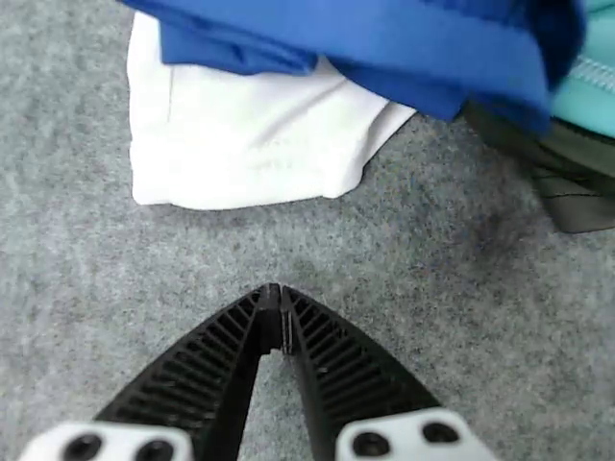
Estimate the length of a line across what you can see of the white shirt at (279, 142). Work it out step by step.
Actual span ~ 7.5 cm
Endpoints: (130, 105), (364, 164)
Apparent span = sqrt((364 - 130)**2 + (164 - 105)**2) = 241 px
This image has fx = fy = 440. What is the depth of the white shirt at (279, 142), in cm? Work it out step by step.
Depth = focal length * actual span / apparent span = 440 * 7.5 / 241 = 13.7 cm
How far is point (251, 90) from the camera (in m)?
0.133
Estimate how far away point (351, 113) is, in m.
0.137
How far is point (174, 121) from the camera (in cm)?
13.5
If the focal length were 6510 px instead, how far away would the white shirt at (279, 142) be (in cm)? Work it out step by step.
Depth = focal length * actual span / apparent span = 6510 * 7.5 / 241 = 202.6 cm
